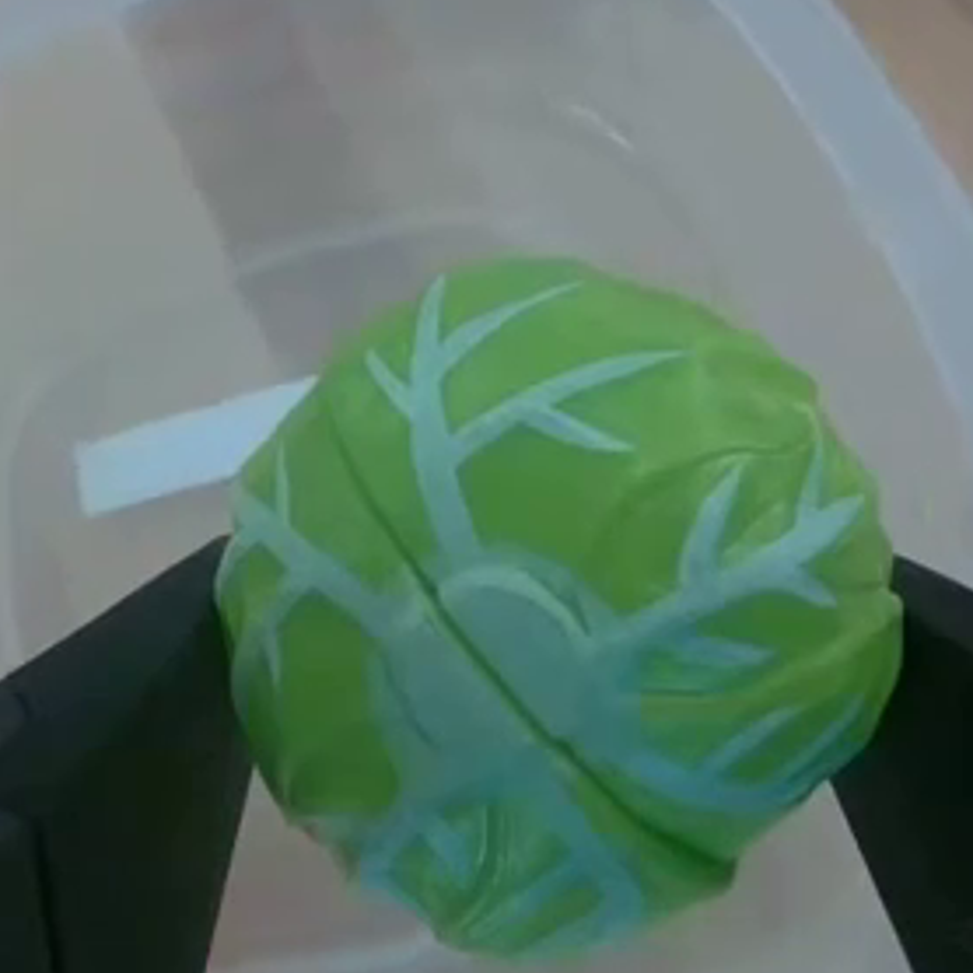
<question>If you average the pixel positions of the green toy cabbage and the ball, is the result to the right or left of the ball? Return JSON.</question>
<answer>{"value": "right"}</answer>
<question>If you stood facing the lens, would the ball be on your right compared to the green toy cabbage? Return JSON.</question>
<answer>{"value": "yes"}</answer>
